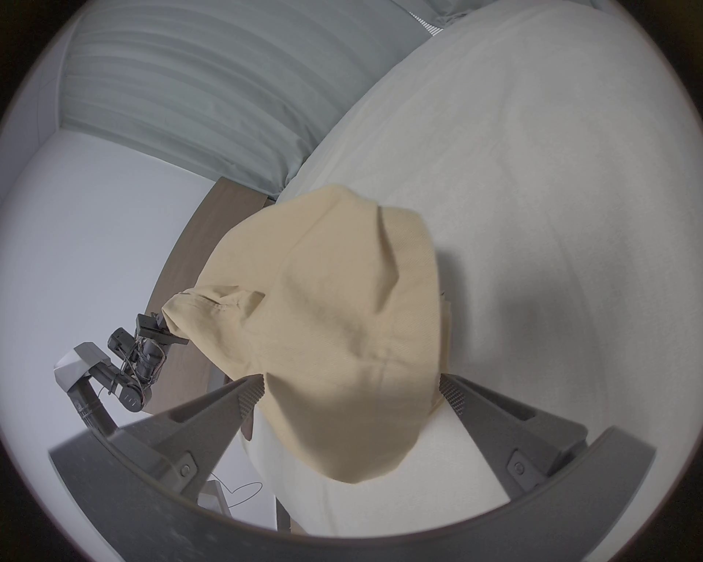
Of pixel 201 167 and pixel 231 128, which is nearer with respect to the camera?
pixel 231 128

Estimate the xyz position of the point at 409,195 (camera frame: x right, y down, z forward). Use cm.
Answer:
(7.0, -10.3, 21.0)

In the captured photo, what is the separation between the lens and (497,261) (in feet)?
0.38

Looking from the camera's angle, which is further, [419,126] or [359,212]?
[419,126]

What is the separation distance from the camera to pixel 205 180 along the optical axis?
1088 mm

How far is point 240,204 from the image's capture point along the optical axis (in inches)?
44.81

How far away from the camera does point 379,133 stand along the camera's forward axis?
1.140 ft

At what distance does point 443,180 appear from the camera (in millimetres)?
175

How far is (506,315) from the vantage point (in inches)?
3.97

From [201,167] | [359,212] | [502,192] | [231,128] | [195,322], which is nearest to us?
[359,212]

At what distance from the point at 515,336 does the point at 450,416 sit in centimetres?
6.9

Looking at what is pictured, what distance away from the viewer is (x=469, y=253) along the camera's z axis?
0.441 ft

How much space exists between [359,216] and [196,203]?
148.3 cm

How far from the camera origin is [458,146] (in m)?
0.17

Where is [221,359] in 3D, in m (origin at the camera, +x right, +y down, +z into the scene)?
(-0.144, 0.086, 0.178)

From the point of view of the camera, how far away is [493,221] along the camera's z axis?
12.3cm

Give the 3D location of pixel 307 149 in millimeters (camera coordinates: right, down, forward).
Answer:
(-268, -817, 1018)

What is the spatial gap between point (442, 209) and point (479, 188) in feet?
0.13

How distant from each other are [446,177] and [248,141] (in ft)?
4.32

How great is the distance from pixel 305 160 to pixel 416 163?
1123 millimetres

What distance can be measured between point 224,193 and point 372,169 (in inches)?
49.86

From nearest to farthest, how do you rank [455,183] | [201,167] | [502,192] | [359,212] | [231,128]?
1. [359,212]
2. [502,192]
3. [455,183]
4. [231,128]
5. [201,167]

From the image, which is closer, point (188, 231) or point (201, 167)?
point (188, 231)
